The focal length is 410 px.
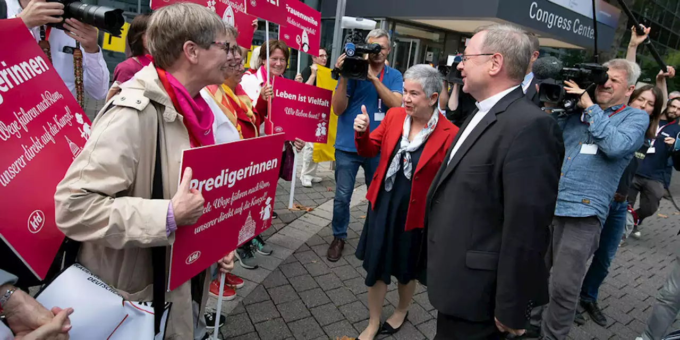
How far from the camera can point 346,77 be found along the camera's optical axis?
12.5 feet

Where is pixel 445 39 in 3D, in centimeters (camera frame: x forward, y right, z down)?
(1403, 364, -450)

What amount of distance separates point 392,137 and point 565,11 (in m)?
11.8

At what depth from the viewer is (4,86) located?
1.48m

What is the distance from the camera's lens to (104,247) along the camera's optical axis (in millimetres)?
1600

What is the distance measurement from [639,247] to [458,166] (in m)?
5.53

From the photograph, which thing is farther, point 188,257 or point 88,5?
point 88,5

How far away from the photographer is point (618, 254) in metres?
5.48

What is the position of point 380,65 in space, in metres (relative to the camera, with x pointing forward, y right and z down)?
(4.16, 0.41, -1.07)

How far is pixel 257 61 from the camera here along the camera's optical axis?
4.48m

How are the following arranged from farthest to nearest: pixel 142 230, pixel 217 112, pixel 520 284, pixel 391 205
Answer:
1. pixel 391 205
2. pixel 217 112
3. pixel 520 284
4. pixel 142 230

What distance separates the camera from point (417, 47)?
13312 mm

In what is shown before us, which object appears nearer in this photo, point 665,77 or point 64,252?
point 64,252

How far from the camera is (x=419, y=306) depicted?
3.57 meters

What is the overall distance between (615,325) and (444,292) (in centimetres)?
272

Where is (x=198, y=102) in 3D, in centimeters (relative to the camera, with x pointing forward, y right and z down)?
(182, -63, -30)

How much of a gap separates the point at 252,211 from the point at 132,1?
32.4ft

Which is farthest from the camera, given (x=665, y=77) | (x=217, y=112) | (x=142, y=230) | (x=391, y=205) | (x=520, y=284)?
(x=665, y=77)

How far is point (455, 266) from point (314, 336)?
1.50 m

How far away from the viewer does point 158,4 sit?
346 centimetres

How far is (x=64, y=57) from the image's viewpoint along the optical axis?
2.51 metres

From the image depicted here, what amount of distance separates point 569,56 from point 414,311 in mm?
15545

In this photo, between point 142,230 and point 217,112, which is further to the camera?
point 217,112
